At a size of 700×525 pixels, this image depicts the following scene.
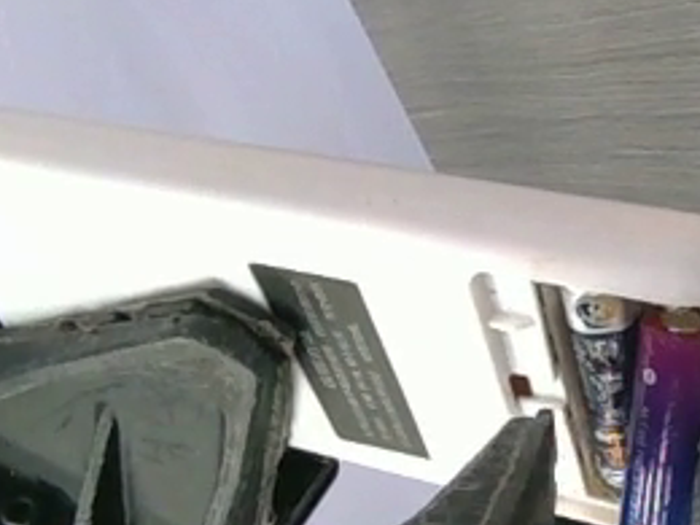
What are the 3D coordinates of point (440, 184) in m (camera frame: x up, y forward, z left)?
(0.010, 0.150, -0.012)

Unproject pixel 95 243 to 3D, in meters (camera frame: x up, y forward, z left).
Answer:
(0.002, 0.179, 0.034)

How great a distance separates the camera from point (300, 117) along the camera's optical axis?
725 millimetres

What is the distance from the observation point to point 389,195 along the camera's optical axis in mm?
150

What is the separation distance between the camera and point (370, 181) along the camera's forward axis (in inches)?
6.04

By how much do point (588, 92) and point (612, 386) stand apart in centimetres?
35.9

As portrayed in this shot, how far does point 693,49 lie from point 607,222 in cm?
29.7

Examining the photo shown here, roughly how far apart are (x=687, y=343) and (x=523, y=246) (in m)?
0.022

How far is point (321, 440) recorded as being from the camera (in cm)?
18.6

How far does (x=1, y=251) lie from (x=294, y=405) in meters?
0.050

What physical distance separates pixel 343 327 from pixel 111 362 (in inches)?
1.41

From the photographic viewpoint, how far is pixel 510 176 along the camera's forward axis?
59.6 cm

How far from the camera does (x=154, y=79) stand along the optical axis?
69.5cm

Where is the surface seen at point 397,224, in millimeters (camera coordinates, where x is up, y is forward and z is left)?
(5, 145, -6)

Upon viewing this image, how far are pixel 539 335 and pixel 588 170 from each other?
39.1 cm

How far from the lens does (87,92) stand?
2.242 feet

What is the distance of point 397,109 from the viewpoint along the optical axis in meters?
0.738

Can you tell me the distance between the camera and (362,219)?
0.148m
